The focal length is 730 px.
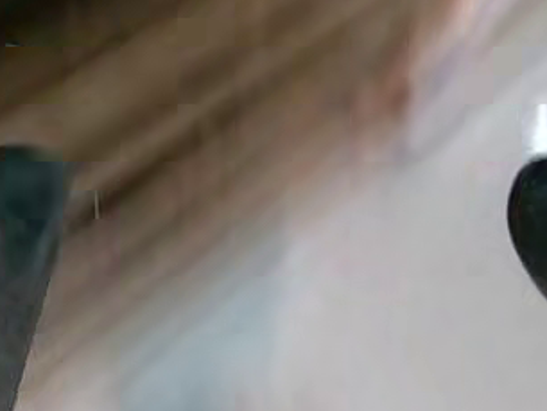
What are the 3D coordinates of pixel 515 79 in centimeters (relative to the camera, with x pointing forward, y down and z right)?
(88.0, -15.4, 29.3)

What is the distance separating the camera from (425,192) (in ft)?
2.719

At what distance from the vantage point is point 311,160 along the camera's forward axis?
32.51 inches

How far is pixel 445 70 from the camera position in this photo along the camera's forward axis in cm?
83.7

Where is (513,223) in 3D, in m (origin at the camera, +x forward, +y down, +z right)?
(0.107, 0.002, 0.034)

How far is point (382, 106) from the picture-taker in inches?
33.27

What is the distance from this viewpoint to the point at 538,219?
0.099 metres

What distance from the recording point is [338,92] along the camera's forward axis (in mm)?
742

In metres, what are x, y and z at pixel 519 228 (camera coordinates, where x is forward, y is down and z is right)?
(0.105, 0.003, 0.034)

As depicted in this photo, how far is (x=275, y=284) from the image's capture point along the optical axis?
31.44 inches

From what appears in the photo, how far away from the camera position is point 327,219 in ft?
2.696

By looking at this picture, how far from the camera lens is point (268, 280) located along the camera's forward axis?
79.9cm
